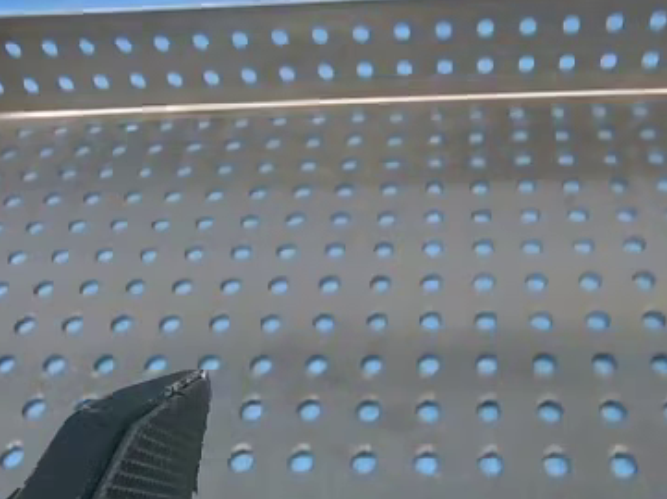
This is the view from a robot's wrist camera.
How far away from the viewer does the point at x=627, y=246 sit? 23.0 centimetres from the camera.
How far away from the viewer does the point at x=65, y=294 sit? 24.2 centimetres from the camera.
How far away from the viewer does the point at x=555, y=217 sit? 24.0 centimetres from the camera.
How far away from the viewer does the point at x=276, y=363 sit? 21.0 centimetres from the camera.
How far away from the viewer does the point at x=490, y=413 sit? 19.0 centimetres from the camera.
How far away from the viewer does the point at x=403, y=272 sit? 23.1 centimetres from the camera.
